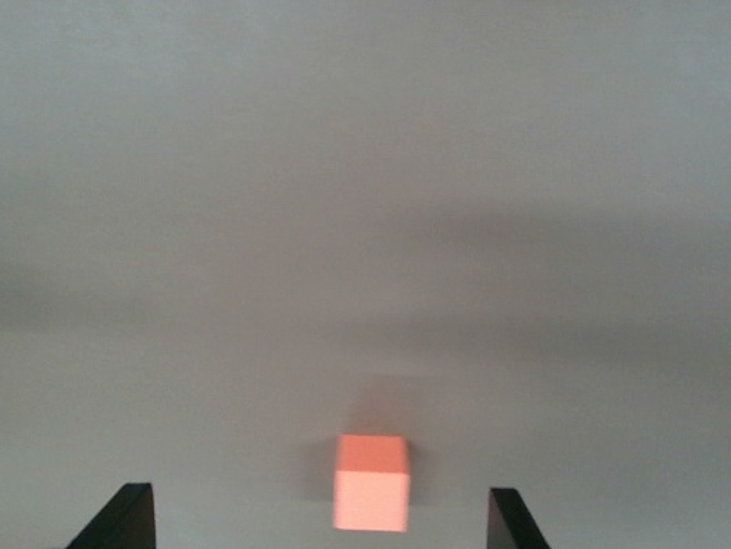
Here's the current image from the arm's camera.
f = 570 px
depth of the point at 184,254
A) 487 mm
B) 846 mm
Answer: A)
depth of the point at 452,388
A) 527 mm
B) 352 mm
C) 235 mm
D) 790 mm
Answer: A)
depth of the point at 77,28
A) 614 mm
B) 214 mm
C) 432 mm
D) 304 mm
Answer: C)
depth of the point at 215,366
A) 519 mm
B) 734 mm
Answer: A)
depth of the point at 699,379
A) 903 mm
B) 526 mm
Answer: B)
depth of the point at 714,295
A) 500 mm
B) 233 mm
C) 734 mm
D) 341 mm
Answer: A)
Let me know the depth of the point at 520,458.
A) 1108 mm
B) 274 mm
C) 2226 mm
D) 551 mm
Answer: D)
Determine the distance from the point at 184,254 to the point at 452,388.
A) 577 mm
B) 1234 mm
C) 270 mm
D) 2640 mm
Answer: C)
